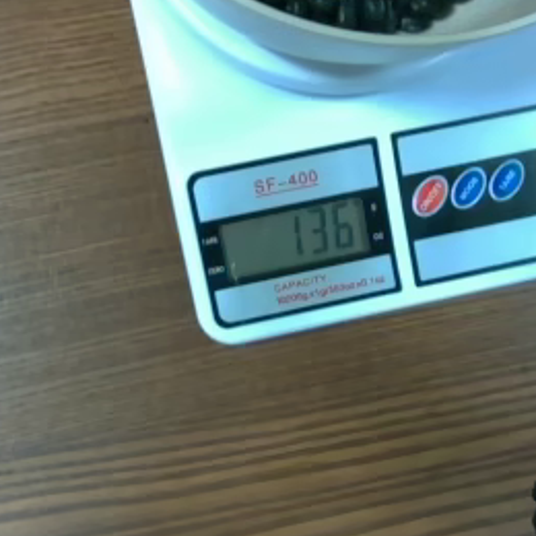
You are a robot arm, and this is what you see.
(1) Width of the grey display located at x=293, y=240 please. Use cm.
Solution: 2.0 centimetres
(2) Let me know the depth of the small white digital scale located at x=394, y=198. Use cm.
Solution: 23.7 centimetres
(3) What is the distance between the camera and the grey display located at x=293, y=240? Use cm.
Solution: 23.6 centimetres
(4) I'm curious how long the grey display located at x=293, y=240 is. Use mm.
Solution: 50 millimetres
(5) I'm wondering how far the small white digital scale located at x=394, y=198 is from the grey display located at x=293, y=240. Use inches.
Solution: 1.5 inches
